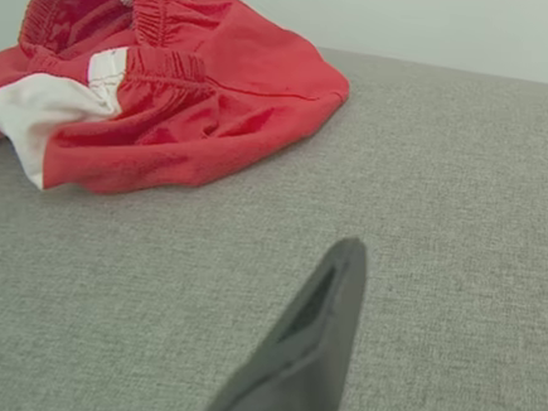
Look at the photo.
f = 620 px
The direct distance between the spot at (214,214) and the crumpled garment near (164,93) works out to 67 mm.
From the camera, the crumpled garment near (164,93) is more distant than the spot at (440,333) by 98 mm.
In the comparison between the spot at (432,237) and the spot at (319,112), the closer to the camera is the spot at (432,237).
The estimated depth of the spot at (214,214) from the camera is 289 mm.
From the look of it, the spot at (479,279) is 238 mm from the camera.
Comparing the spot at (93,285) and the spot at (499,124), the more distant object is the spot at (499,124).
distance from the spot at (440,333) to the spot at (499,124) is roughly 185 mm
